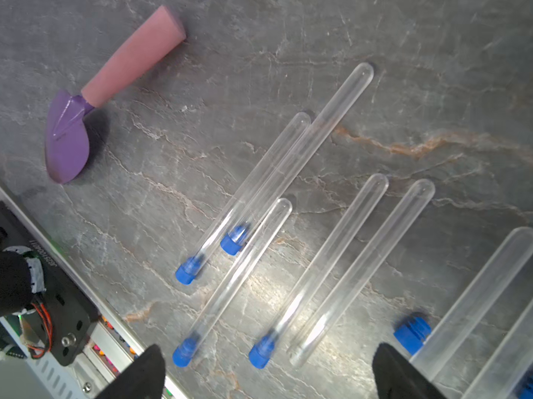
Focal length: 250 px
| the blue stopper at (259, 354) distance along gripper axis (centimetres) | 6.4 |
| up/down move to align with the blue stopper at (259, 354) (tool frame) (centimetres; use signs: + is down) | 8.3 |
